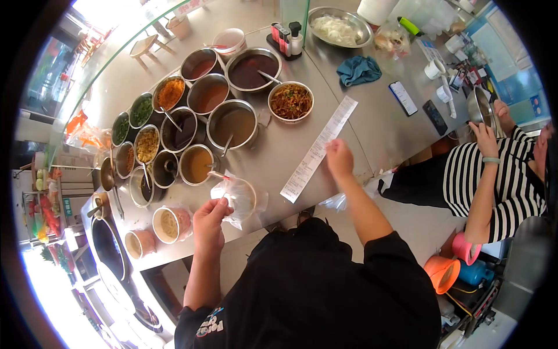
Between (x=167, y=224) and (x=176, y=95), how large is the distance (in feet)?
1.61

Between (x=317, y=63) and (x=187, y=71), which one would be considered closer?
(x=187, y=71)

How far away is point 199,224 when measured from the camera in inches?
12.50

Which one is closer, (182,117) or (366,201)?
(366,201)

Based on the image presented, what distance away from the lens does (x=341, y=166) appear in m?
0.46

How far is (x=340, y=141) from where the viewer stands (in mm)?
485

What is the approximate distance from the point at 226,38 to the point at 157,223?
28.57 inches

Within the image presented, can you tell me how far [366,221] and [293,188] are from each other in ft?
0.86

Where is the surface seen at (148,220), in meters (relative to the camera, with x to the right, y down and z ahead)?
(-0.579, 0.177, 0.589)

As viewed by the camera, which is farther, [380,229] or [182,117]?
[182,117]

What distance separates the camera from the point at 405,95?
568mm

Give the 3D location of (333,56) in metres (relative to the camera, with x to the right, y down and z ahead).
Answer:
(0.225, -0.570, 0.674)

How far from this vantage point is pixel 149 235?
0.57m

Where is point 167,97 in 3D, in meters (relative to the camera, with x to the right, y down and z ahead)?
(-0.461, -0.320, 0.540)

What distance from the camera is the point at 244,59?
0.58 meters

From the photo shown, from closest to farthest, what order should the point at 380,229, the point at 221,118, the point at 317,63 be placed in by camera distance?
the point at 380,229, the point at 221,118, the point at 317,63

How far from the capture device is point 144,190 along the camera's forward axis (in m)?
0.56

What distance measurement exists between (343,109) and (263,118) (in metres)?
0.28

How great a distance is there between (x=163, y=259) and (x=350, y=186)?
0.80 m

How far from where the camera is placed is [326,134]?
58.2cm

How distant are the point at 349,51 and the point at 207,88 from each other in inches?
26.01

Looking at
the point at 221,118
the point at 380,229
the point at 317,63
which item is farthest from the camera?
the point at 317,63

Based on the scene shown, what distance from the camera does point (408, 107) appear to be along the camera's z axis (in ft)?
1.87
